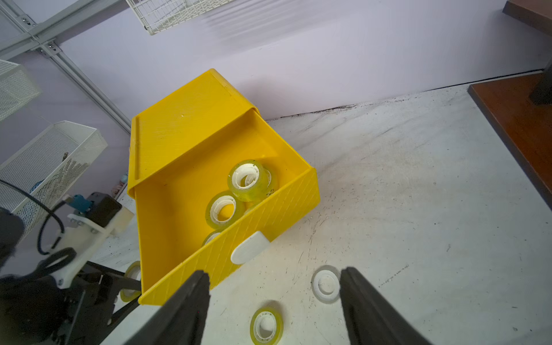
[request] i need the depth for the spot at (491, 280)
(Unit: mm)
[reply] The camera is 250 mm from the spot at (491, 280).
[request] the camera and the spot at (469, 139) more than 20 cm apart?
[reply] yes
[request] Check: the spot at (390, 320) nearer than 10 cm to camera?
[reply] yes
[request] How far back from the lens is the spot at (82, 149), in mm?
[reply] 501 mm, roughly.
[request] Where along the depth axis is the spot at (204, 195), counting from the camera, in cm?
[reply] I'd say 28.4 cm.
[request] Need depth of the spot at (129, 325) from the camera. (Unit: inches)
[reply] Around 14.5 in.
